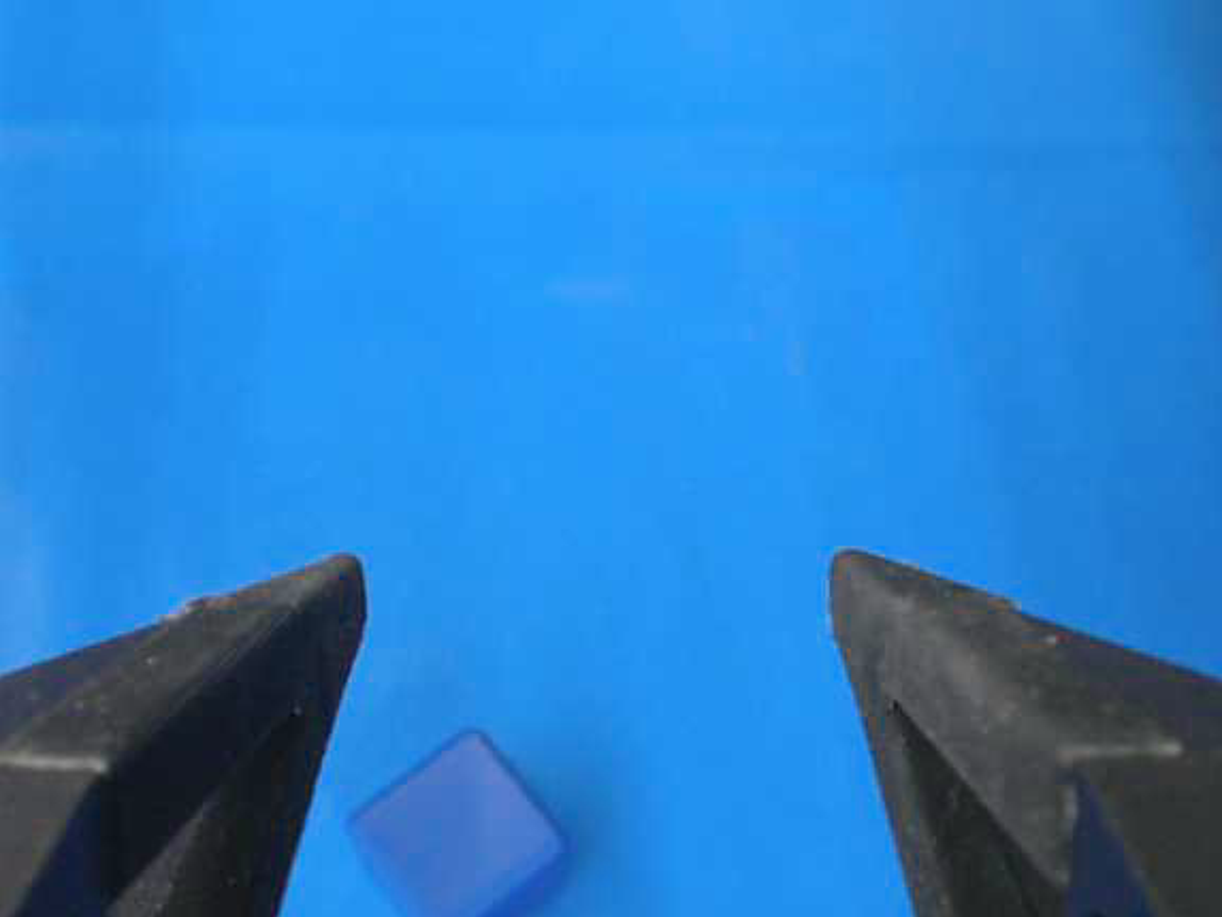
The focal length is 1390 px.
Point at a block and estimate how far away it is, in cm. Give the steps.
Position in the image: (455, 843)
Endpoints: (391, 902), (531, 797)
Span in the image = sqrt((531 - 391)^2 + (902 - 797)^2) = 175 px
True span: about 4.0 cm
Depth = focal length * true span / span in the image = 1390 * 4.0 / 175 = 31.8 cm
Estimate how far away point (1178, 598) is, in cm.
40.7
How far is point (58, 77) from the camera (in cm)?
47.2
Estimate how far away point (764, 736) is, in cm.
38.3
